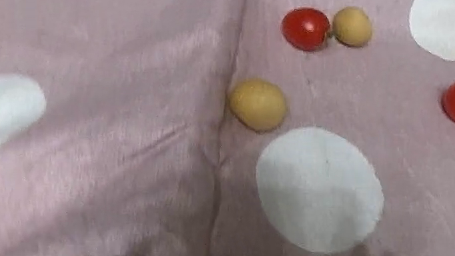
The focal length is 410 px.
> Given a 6cm finger opening, is the pale yellow fruit located at (257, 102) too wide? Reply YES or NO.
NO.
> For the pale yellow fruit located at (257, 102) to end up at the pink dotted cloth located at (9, 99), does it shift right or left?
left
